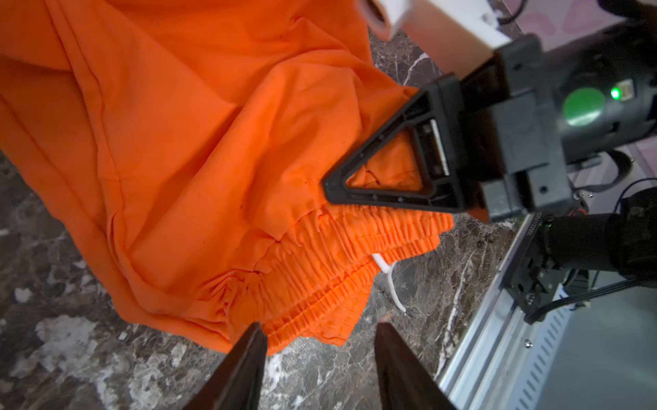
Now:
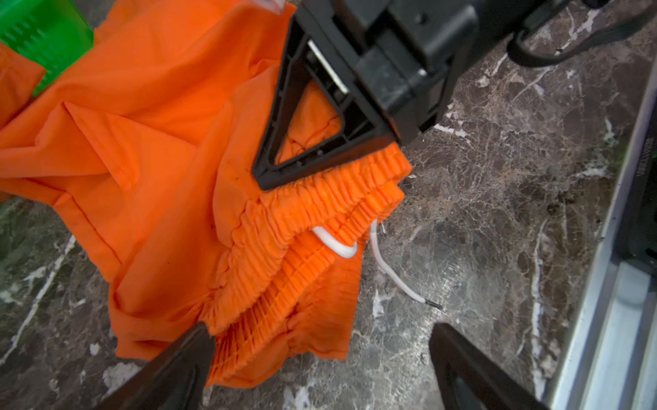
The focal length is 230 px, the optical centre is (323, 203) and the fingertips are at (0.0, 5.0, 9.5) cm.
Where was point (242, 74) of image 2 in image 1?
[278, 24]
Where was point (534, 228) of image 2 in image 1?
[467, 255]
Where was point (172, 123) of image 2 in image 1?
[174, 40]
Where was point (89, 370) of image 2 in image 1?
[12, 319]
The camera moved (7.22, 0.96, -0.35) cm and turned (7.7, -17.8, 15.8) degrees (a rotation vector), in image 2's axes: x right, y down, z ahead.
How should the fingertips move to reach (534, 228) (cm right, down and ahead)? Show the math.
Match in image 1: (467, 255)
Lens distortion: small
Corrected for the turn = (467, 255) rotated by (-7.7, 17.8, -15.8) degrees = (623, 242)
Disparity in x = 623 - 534 = 89 px
Pixels from centre = 623 - 323 = 300 px
Depth = (focal length * move right - pixels from centre * move ahead) / disparity = (230 * 7.22 - 300 * (-0.35)) / 89 = (1660.6 - (-105)) / 89 = 1765.6 / 89 = 19.8 cm
Right of the camera ~ 18.3 cm
Down from the camera ~ 2.0 cm
From the fingertips = (right, down, depth) - fingertips = (18.3, 2.0, 19.8) - (0.0, 5.0, 9.5) = (18.3, -3.0, 10.3) cm
Between the fingers? no
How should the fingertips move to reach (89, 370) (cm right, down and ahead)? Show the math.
Match in image 1: (12, 319)
Lens distortion: small
Corrected for the turn = (12, 319) rotated by (-7.7, 17.8, -15.8) degrees = (176, 381)
Disparity in x = 176 - 89 = 87 px
Pixels from centre = 176 - 323 = -147 px
Depth = (focal length * move right - pixels from centre * move ahead) / disparity = (230 * 7.22 - (-147) * (-0.35)) / 87 = (1660.6 - 51.45) / 87 = 1609.15 / 87 = 18.5 cm
Right of the camera ~ -18.9 cm
Down from the camera ~ 12.7 cm
From the fingertips = (right, down, depth) - fingertips = (-18.9, 12.7, 18.5) - (0.0, 5.0, 9.5) = (-18.9, 7.7, 9.0) cm
Between the fingers? no
